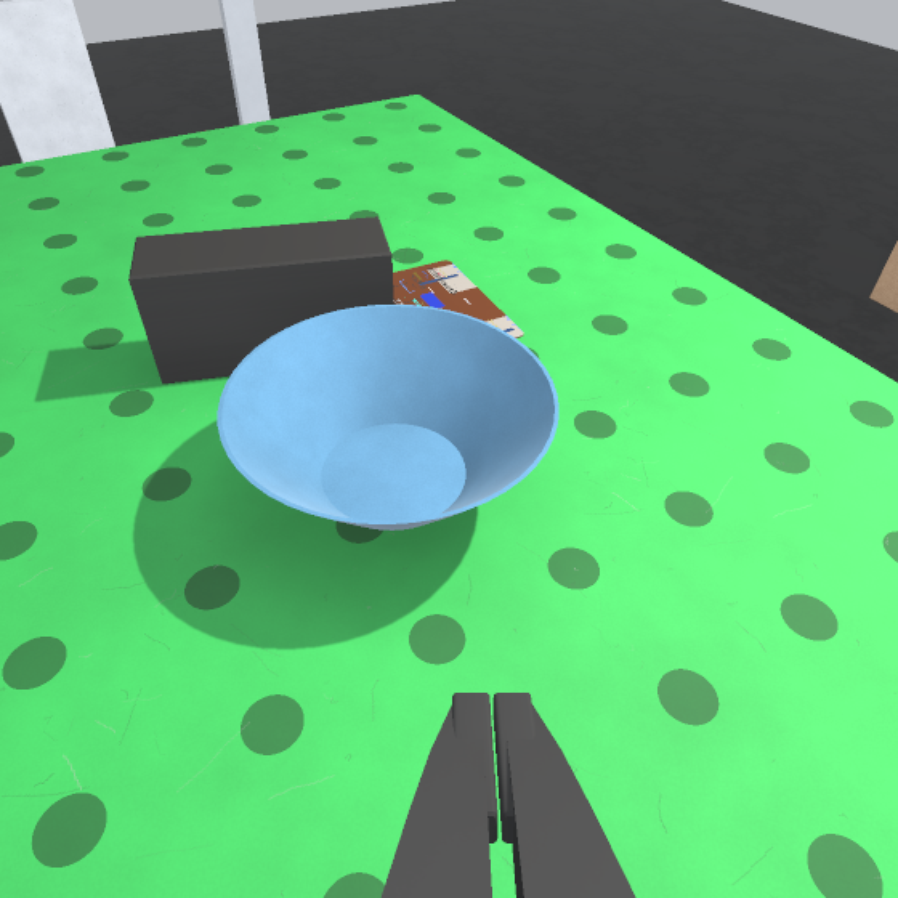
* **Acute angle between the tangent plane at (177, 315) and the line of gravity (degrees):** 0°
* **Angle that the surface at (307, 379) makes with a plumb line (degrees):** 38°
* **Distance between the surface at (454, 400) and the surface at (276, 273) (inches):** 3.7 inches
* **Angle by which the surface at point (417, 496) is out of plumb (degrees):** 90°
